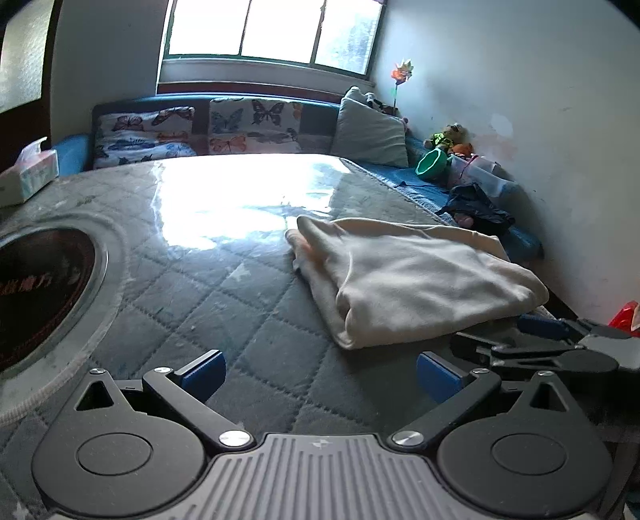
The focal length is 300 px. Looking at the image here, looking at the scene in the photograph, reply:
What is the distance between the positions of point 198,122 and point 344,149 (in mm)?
1014

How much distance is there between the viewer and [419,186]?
1.694 meters

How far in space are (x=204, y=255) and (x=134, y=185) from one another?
240 millimetres

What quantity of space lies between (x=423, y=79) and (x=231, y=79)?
1.620 m

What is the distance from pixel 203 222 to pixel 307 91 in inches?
94.80

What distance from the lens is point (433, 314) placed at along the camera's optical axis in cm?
23.0

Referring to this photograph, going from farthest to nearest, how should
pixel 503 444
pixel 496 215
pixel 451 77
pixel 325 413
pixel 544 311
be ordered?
pixel 451 77 → pixel 496 215 → pixel 544 311 → pixel 325 413 → pixel 503 444

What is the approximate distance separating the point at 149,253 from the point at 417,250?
0.892ft

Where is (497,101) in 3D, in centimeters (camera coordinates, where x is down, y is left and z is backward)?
(-124.8, -120.8, -151.9)

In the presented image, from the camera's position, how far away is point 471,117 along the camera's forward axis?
1.748 meters

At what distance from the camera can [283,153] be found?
5.702ft

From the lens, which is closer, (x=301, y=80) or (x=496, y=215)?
(x=496, y=215)

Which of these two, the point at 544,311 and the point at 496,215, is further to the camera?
the point at 496,215

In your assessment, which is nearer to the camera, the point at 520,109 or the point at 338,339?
the point at 338,339

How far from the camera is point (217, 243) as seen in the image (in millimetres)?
289

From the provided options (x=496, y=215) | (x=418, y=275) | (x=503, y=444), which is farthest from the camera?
(x=496, y=215)

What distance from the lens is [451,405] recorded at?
0.074 metres

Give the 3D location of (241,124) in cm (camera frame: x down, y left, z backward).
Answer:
(-94.8, 48.9, -157.1)

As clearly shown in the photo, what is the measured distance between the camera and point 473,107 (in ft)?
5.603

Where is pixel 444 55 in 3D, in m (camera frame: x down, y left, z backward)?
(-1.843, -0.990, -1.741)

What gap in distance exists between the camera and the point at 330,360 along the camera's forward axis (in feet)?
0.663

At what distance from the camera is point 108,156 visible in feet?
3.738

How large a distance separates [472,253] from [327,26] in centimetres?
297.8
